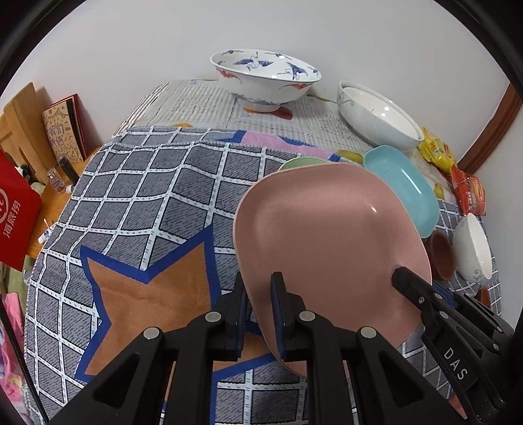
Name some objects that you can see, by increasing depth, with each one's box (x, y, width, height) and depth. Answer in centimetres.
- green plate: [279, 157, 50, 14]; 20.3 cm
- white bowl: [210, 49, 111, 63]; 20.7 cm
- white bowl: [337, 81, 87, 71]; 23.8 cm
- light blue tray: [363, 145, 76, 93]; 24.6 cm

